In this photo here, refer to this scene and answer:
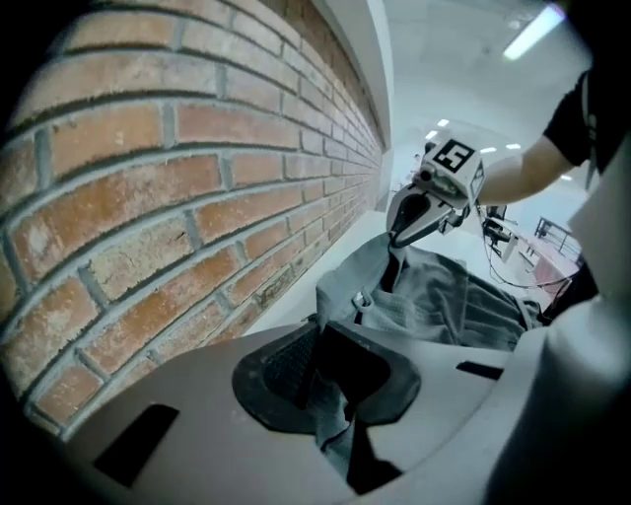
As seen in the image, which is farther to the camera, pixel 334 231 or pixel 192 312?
pixel 334 231

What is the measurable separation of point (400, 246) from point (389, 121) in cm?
142.5

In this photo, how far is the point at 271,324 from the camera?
0.20 m

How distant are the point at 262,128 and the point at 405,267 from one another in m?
0.37

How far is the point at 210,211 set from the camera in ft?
0.51

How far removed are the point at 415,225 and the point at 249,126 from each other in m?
0.28

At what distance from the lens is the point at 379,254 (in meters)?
0.19

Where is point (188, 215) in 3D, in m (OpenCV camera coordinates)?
(-0.144, -0.039, 0.132)

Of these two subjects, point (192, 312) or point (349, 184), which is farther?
point (349, 184)

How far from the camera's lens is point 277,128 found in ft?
0.68

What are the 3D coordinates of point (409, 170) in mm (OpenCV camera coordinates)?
(1654, -1473, 2275)

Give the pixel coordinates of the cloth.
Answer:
[331, 413]

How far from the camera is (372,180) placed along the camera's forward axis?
4.552 feet

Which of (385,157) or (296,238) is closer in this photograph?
(296,238)

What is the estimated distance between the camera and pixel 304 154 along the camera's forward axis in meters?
0.30

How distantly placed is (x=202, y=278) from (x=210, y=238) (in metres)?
0.05

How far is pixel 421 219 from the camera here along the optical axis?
19.2 centimetres

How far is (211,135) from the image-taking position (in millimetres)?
123
